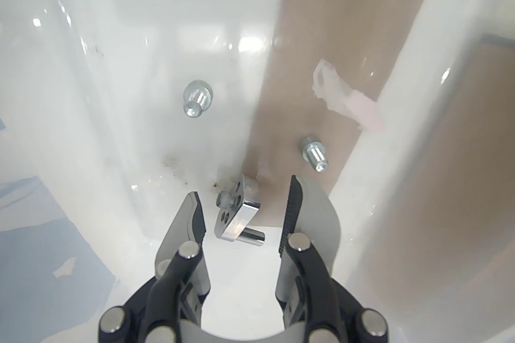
distance camera the stubby bolt seen at (313, 150)
A: 12.2 cm B: 19.3 cm
A: 12.2 cm
Length of the stubby bolt seen at (313, 150) (longest side)? Report lengths in cm.
2.0 cm
